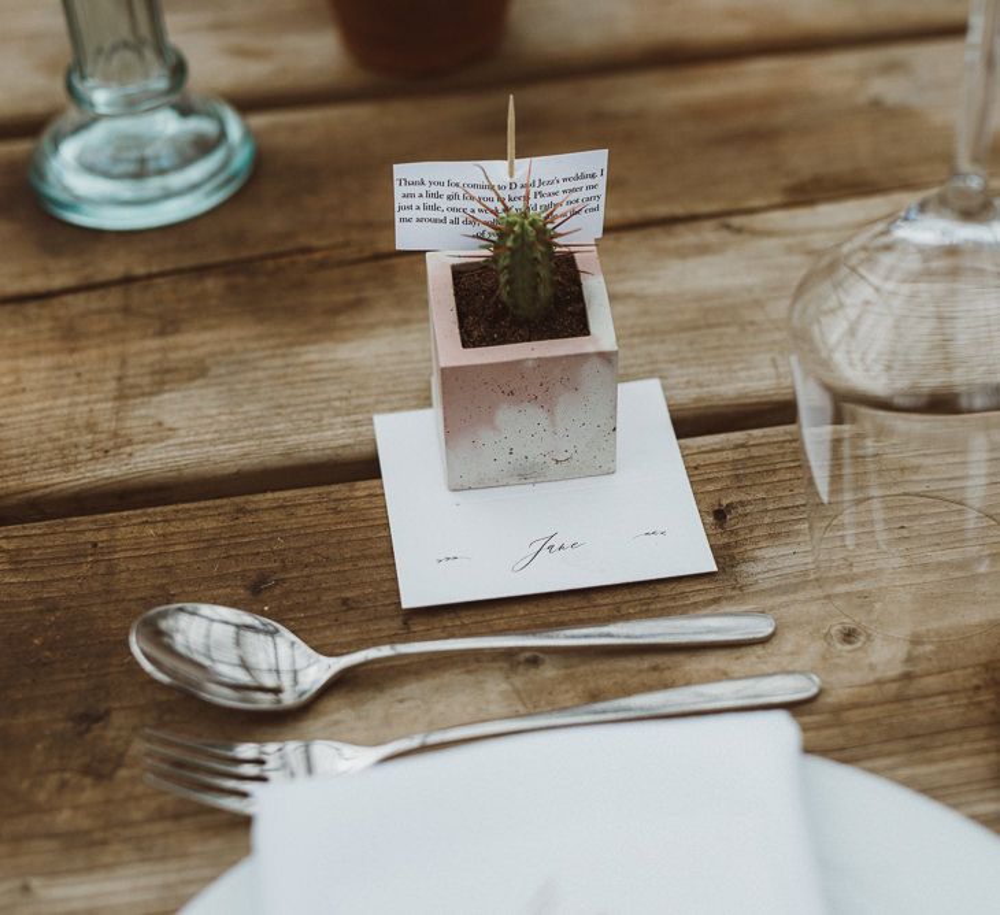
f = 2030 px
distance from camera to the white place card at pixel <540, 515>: 0.654 metres
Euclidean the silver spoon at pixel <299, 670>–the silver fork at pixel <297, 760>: 0.036 metres
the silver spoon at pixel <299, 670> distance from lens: 0.598 metres
